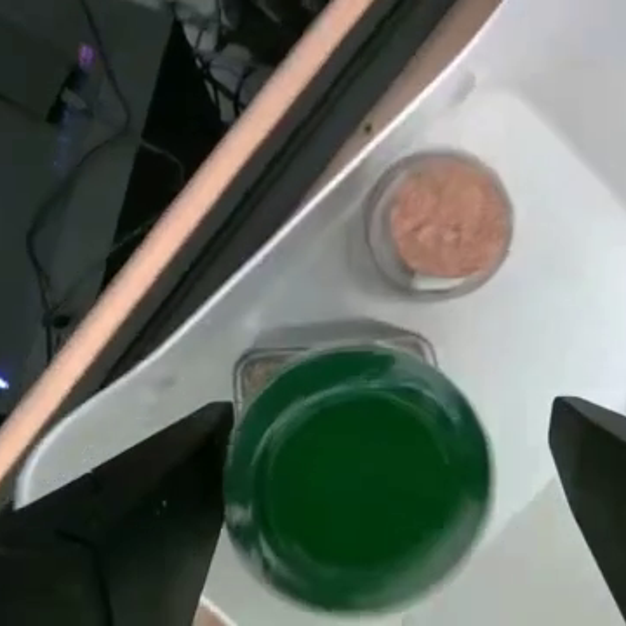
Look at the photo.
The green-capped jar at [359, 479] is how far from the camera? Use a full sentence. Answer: The green-capped jar at [359, 479] has a depth from the camera of 88 millimetres.
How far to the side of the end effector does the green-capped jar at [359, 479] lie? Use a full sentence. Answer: The horizontal offset in the image from the tool tip to the green-capped jar at [359, 479] is 7 millimetres left.
